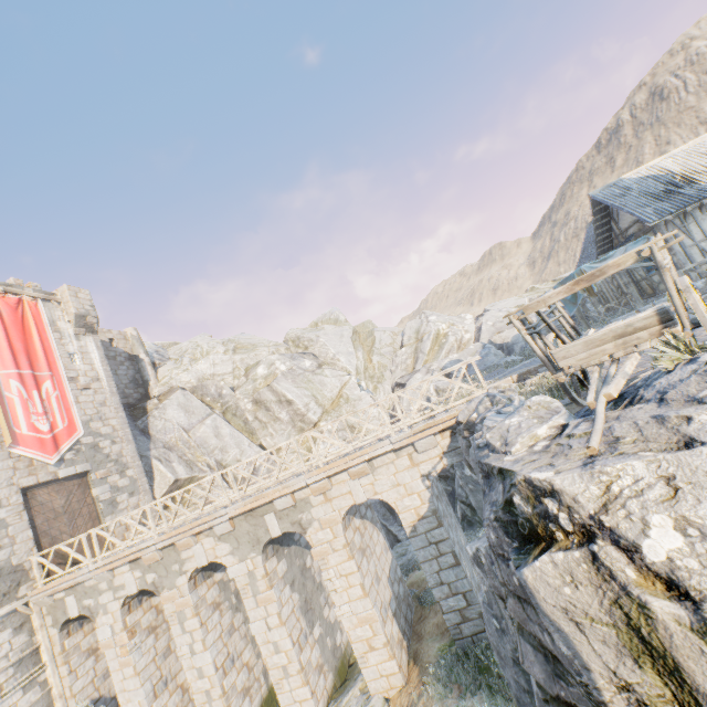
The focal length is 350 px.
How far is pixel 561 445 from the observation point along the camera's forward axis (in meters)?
3.19

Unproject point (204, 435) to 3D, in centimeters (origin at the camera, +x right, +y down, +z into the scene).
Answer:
(-1069, 592, 2544)

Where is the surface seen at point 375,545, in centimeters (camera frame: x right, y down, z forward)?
(80, 712, 1312)

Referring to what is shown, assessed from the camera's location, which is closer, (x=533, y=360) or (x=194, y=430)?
(x=533, y=360)

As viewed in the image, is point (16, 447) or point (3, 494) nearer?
point (3, 494)

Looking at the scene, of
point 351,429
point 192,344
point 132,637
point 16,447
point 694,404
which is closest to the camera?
point 694,404

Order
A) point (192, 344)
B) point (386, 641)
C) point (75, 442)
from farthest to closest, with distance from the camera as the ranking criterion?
point (192, 344)
point (75, 442)
point (386, 641)

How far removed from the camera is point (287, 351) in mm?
35406

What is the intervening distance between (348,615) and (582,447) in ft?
35.8

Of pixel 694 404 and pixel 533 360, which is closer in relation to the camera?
pixel 694 404

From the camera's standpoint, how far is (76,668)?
1331cm

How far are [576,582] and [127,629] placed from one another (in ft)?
53.6

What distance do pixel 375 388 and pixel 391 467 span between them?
20.1 metres

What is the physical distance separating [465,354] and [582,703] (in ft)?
85.8

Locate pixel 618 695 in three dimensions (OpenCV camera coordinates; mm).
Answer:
(1761, 2276, 2354)

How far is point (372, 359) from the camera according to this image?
110ft

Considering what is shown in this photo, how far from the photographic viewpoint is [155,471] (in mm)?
21703

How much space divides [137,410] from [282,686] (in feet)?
66.4

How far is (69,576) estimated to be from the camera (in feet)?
42.3

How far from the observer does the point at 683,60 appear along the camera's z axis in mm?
75438

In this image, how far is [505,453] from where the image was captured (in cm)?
403

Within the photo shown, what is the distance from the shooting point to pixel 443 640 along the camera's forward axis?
35.8 ft

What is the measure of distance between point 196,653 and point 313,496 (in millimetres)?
6861
